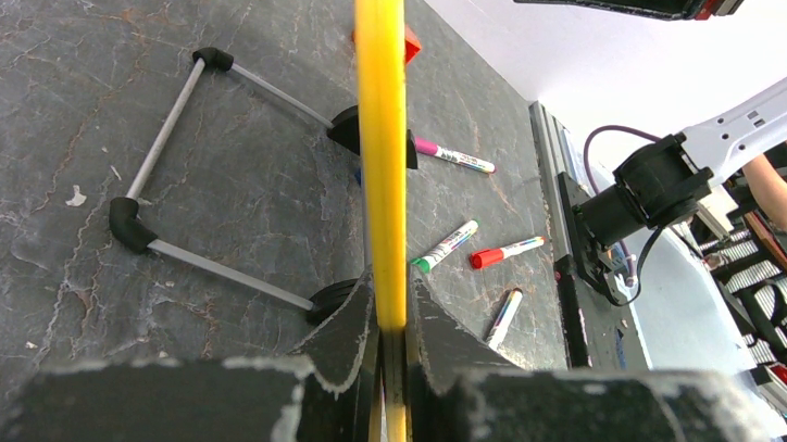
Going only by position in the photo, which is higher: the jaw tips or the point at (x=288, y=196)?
In the photo, the point at (x=288, y=196) appears higher than the jaw tips.
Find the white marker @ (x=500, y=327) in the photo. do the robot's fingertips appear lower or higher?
The robot's fingertips are higher in the photo.
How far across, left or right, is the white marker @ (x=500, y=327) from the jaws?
Best guess: 7.4 centimeters right.
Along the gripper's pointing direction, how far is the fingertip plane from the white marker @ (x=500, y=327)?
7.4 centimeters.
